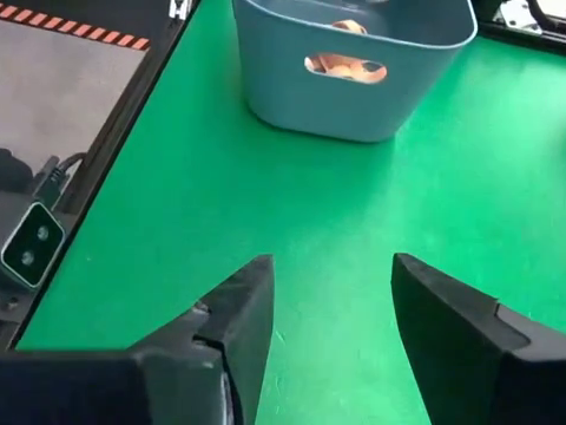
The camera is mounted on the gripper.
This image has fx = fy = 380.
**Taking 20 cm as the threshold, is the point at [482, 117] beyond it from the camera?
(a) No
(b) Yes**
b

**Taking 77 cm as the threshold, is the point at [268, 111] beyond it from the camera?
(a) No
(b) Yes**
a

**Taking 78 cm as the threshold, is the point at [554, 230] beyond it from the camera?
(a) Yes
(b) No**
b

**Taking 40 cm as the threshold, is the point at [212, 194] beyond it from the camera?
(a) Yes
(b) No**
b

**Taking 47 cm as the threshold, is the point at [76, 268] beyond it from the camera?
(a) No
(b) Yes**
a

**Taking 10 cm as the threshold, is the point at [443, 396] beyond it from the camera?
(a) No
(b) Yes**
a

